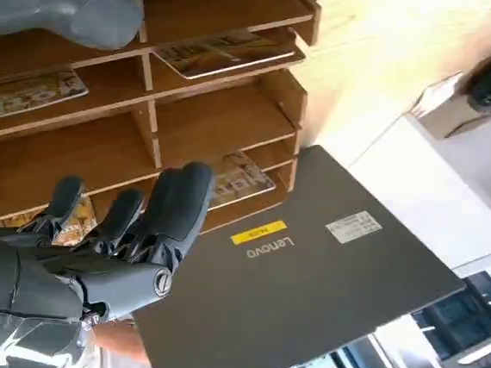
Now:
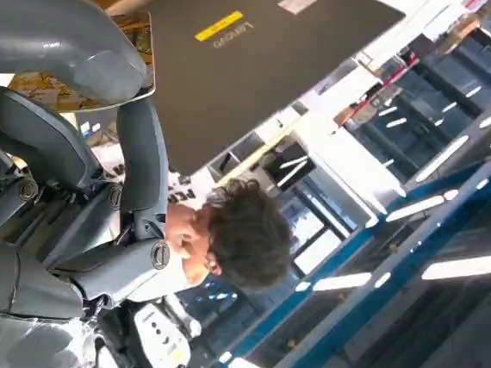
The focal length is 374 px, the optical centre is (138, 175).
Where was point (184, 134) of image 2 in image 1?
[190, 359]
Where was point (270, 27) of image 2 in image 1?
[312, 251]
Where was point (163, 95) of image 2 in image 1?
[181, 298]
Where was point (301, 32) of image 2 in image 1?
[348, 265]
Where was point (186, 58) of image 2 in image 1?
[216, 260]
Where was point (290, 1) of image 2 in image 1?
[339, 226]
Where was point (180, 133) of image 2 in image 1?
[186, 355]
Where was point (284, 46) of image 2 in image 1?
[322, 281]
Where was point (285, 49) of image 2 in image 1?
[323, 285]
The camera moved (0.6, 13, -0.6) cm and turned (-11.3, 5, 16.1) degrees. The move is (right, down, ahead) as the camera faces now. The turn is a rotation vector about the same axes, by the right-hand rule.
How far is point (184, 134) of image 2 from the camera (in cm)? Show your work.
Same point in image 1: (190, 359)
Lens distortion: small
Without the rotation = (190, 359) rotated by (11.3, -5, -16.1) degrees = (190, 259)
Shift in y = 259 - 134 = 125 px
Pixels from centre = 259 - 175 = 84 px
Depth = (focal length × move down - pixels from centre × move ahead) / shift = (374 × 13 - 84 × (-0.6)) / 125 = (4862 - (-50.4)) / 125 = 4912.4 / 125 = 39.3 cm
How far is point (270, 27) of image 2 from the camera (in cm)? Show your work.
Same point in image 1: (312, 251)
Lens distortion: small
Without the rotation = (312, 251) rotated by (11.3, -5, -16.1) degrees = (276, 132)
Shift in y = 132 - 27 = 105 px
Pixels from centre = 132 - 175 = -43 px
Depth = (focal length × move down - pixels from centre × move ahead) / shift = (374 × 13 - (-43) × (-0.6)) / 105 = (4862 - 25.8) / 105 = 4836.2 / 105 = 46.1 cm
